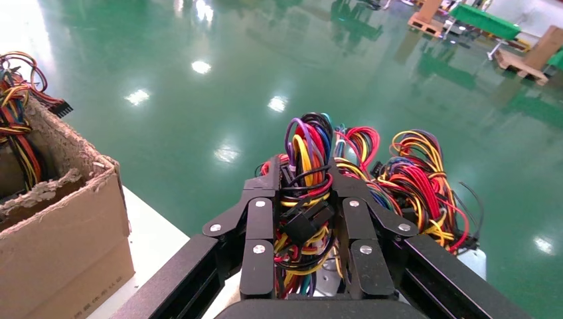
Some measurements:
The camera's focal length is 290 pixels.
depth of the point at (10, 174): 14 in
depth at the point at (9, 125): 14 in
